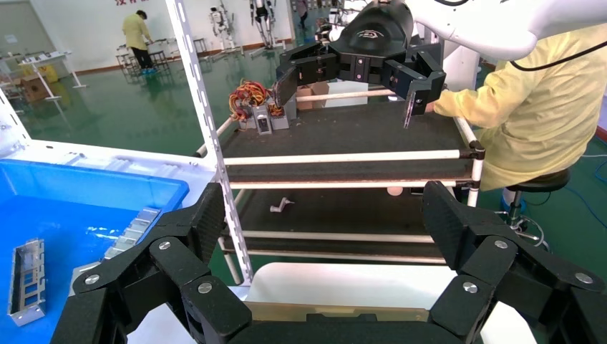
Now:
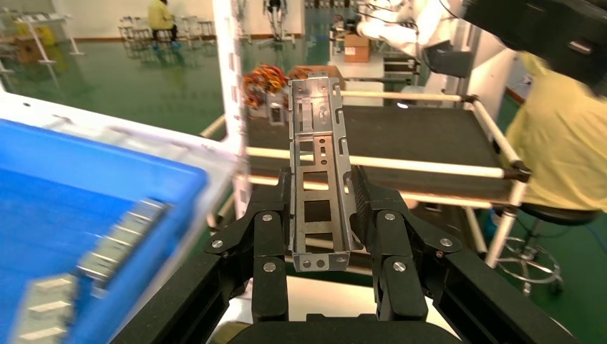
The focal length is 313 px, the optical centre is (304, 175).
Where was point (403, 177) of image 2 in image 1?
[377, 167]
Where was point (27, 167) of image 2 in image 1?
[57, 194]
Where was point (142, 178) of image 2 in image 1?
[142, 193]
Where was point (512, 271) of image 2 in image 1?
hidden
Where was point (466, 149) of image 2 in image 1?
[432, 136]
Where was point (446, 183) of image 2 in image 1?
[414, 169]
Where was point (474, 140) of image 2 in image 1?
[444, 126]
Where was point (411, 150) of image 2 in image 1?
[384, 142]
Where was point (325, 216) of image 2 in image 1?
moved
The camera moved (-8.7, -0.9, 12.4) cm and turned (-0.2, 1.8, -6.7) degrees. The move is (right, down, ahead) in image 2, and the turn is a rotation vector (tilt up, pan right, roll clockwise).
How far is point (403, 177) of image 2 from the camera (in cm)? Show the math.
In image 1: (377, 167)
Lens distortion: small
With the camera's turn undone = (377, 167) rotated by (0.2, -1.8, 6.7) degrees = (367, 174)
Parallax in x = 367 - 403 = -36 px
Pixels from centre = 367 - 304 = 63 px
Depth = (focal length · move right - pixels from centre · move ahead) / parallax = (313 · (-8.7) - 63 · 12.4) / (-36) = (-2723.1 - 781.2) / (-36) = -3504.3 / (-36) = 97.3 cm
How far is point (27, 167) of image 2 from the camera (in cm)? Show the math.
In image 1: (57, 194)
Lens distortion: small
With the camera's turn undone = (57, 194) rotated by (0.2, -1.8, 6.7) degrees = (40, 163)
Parallax in x = 40 - 27 = 13 px
Pixels from centre = 40 - 304 = -264 px
Depth = (focal length · move right - pixels from centre · move ahead) / parallax = (313 · (-8.7) - (-264) · 12.4) / 13 = (-2723.1 - (-3273.6)) / 13 = 550.5 / 13 = 42.3 cm
